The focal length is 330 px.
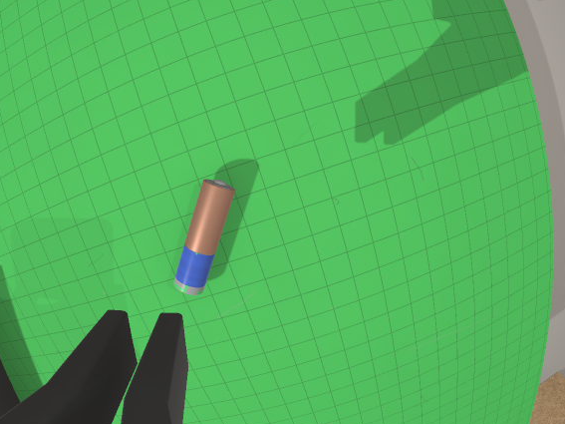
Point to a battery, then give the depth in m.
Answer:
(203, 235), 0.134 m

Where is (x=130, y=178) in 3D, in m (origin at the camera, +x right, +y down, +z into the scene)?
(-0.070, -0.016, 0.141)

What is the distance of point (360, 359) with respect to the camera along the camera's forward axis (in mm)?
169

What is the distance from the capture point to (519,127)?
0.151 metres

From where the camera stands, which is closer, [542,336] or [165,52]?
[165,52]

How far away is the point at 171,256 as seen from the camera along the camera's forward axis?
0.491ft

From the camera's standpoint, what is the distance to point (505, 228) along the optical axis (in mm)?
161

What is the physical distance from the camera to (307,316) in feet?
0.528

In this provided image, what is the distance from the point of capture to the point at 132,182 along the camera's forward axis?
14.1 cm

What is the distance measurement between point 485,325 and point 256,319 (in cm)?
14.1

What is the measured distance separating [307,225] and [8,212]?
161mm

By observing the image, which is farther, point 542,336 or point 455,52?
point 542,336

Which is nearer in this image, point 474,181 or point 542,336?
point 474,181

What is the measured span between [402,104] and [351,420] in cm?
18.3

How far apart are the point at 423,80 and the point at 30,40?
201 millimetres

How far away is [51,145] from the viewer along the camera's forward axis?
0.134 metres

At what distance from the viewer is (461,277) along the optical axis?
164 mm

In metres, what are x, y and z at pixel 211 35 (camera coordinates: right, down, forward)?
(-0.030, -0.079, 0.131)
